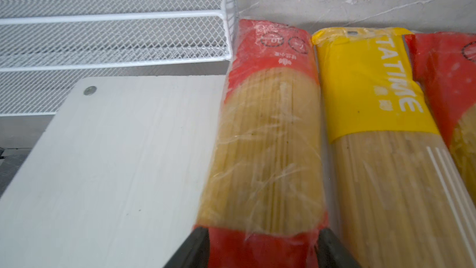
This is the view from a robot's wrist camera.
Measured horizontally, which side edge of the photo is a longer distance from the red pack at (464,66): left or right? left
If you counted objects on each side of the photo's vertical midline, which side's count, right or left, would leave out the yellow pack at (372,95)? left
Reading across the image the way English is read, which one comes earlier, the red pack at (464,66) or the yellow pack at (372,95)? the yellow pack
